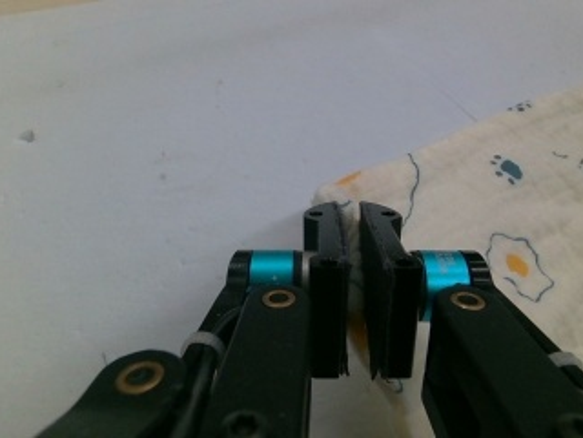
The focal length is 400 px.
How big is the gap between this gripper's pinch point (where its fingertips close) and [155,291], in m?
0.065

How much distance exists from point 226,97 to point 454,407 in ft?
0.535

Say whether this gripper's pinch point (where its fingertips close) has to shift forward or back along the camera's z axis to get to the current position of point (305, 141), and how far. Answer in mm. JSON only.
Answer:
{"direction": "forward", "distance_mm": 65}

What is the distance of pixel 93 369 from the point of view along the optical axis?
117 millimetres

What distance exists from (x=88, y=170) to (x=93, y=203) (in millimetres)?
17

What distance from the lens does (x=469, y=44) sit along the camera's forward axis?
0.782ft

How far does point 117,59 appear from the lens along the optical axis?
0.650ft

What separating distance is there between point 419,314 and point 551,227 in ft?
0.374

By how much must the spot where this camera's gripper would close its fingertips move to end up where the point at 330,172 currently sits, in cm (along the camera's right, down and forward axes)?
(0.2, -2.7, 5.6)

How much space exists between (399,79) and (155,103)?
125mm

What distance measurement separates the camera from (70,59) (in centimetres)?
19.5

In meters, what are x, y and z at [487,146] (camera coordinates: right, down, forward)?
(0.093, -0.034, 0.183)

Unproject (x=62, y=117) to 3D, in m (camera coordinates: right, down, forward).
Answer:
(-0.097, -0.043, 0.173)

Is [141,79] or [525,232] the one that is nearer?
[525,232]

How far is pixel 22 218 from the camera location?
144 millimetres

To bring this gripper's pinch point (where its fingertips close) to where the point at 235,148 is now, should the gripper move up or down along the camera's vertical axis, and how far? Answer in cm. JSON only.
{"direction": "up", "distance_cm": 3.8}

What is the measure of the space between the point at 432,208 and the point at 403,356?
0.091 m

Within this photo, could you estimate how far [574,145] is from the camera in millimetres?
190

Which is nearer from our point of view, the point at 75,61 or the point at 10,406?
the point at 10,406

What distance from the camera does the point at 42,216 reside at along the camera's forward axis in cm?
14.5

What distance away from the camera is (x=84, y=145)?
0.542 feet

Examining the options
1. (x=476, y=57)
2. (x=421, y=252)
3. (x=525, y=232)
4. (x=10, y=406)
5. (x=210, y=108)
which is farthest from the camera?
(x=476, y=57)

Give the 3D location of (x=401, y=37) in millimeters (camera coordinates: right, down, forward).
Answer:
(67, -110, 235)

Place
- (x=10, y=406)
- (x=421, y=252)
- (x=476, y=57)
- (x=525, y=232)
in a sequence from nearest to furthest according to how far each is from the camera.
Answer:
(x=421, y=252) < (x=10, y=406) < (x=525, y=232) < (x=476, y=57)

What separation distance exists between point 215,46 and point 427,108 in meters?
0.116

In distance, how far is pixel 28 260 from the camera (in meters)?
0.135

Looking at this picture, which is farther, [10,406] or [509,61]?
[509,61]
